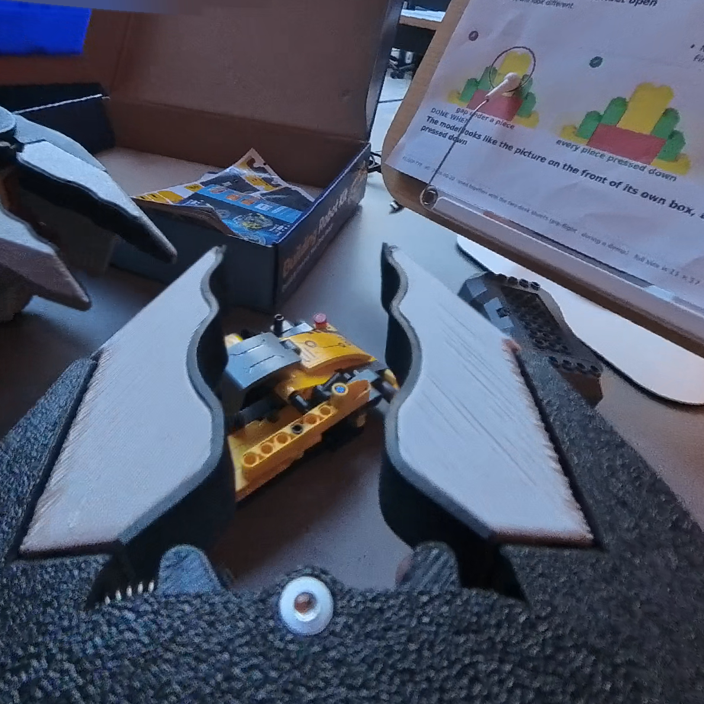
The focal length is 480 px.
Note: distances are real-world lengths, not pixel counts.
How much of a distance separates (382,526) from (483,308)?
14.3 centimetres

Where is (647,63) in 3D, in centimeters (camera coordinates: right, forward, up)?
(16.3, 26.4, 16.2)

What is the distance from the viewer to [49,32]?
0.53 meters

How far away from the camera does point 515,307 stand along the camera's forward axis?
29.4 cm

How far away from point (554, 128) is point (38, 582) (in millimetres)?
330

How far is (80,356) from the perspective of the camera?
0.27m

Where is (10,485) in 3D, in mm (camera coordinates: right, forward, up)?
(-49, 66, -19)

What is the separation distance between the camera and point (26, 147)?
220 mm

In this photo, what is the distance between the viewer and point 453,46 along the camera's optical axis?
32.6 centimetres

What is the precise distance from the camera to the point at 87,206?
219mm

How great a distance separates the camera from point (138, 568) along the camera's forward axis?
2.55 inches

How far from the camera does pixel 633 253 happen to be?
266mm

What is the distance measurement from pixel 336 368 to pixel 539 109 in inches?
8.48

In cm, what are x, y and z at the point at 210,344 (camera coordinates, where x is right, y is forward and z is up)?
(-3.0, 9.8, 0.2)

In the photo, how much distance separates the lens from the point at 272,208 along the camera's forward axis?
42.0 centimetres

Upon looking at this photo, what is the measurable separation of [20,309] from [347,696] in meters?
0.31

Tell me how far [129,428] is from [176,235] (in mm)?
253
